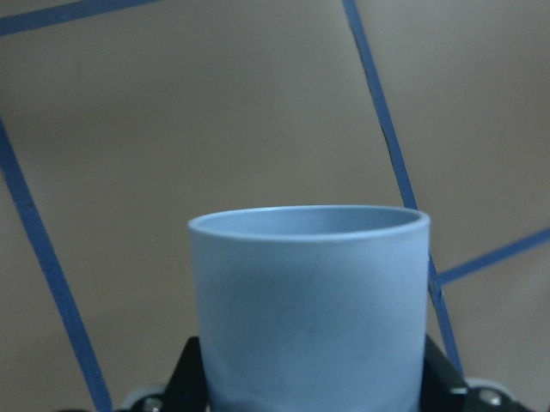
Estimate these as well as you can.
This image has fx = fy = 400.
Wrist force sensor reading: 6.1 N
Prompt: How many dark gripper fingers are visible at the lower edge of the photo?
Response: Two dark gripper fingers are visible.

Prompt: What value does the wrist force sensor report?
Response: 6.1 N

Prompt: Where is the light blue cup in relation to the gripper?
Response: The light blue cup is between the fingers of the gripper.

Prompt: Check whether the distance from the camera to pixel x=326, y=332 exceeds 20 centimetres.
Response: no

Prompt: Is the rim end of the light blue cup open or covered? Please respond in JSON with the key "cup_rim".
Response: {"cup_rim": "open"}

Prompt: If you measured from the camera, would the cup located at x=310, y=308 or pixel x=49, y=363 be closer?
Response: the cup located at x=310, y=308

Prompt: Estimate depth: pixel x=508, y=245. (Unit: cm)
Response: 32.0 centimetres

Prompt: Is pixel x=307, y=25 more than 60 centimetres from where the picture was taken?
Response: no

